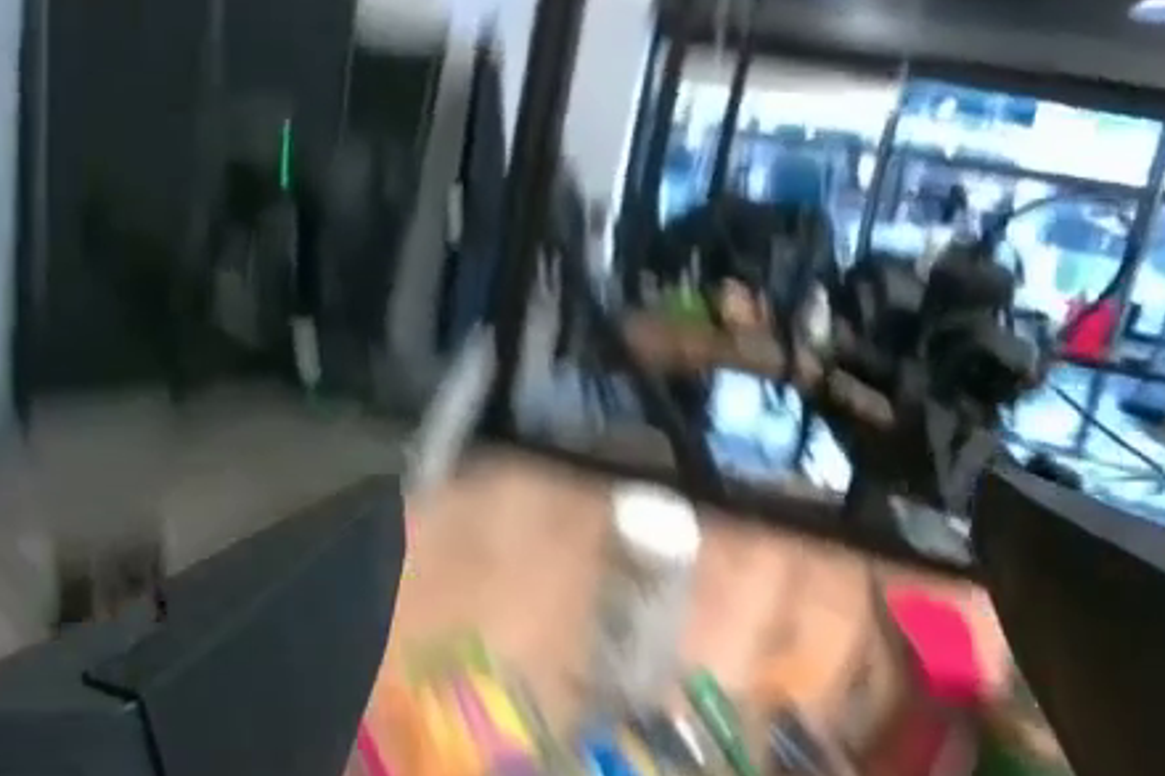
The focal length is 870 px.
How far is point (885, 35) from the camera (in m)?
4.294
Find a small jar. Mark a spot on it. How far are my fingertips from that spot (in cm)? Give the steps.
Where the fingertips would meet: pixel (713, 520), depth ~ 10.9 cm
Small jar: pixel (652, 541), depth ~ 43.1 cm
Ahead = object depth - fingertip depth = 43.1 - 10.9 = 32.2 cm
Right of the fingertips ~ 0.1 cm
Down from the fingertips ~ 6.5 cm
Total distance = sqrt(ahead**2 + right**2 + down**2) = sqrt(32.2**2 + 0.1**2 + 6.5**2) = 32.8 cm
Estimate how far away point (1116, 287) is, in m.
4.335
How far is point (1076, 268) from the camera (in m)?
4.375
